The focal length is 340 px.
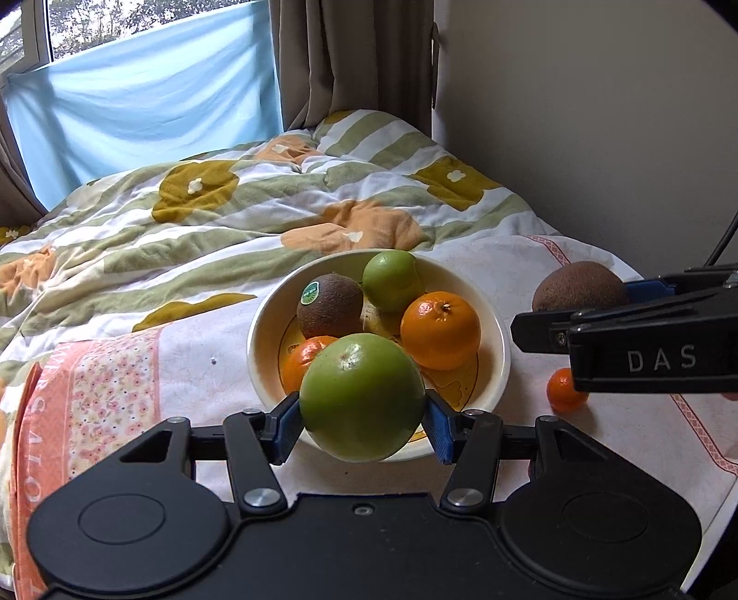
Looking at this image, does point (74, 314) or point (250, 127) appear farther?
point (250, 127)

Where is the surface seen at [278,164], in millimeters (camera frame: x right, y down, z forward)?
(-218, -400, 800)

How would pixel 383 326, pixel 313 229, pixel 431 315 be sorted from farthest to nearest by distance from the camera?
pixel 313 229 → pixel 383 326 → pixel 431 315

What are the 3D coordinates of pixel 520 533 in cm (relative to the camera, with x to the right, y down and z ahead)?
(2.8, 3.8, 4.8)

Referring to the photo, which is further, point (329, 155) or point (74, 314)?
point (329, 155)

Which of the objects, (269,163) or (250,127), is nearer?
(269,163)

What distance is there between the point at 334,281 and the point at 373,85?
1.128m

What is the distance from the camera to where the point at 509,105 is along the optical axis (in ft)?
2.814

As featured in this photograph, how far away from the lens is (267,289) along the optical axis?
58.5cm

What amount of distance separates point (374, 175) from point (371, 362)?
76.3cm

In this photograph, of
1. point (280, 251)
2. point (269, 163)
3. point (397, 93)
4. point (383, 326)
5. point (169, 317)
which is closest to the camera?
point (383, 326)

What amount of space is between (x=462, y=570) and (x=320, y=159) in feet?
3.369

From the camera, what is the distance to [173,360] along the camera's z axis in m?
0.273

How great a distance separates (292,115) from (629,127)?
1.104 m

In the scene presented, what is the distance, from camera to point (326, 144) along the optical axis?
1.019 m

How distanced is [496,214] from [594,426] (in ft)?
1.875

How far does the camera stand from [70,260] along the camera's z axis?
63.4 cm

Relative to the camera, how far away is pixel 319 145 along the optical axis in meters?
1.042

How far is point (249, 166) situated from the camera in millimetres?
778

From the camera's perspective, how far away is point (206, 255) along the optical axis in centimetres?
65.5

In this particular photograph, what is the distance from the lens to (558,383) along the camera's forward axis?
0.764 feet

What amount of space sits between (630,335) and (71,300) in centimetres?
88.2

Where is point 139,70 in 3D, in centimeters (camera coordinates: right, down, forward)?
(-84.7, -94.5, 82.8)
